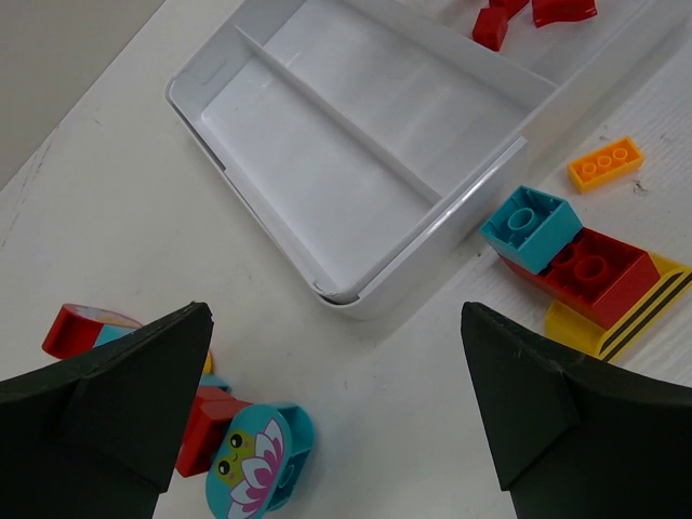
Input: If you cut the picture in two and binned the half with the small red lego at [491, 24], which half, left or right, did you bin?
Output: right
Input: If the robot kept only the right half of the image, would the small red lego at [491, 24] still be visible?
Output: yes
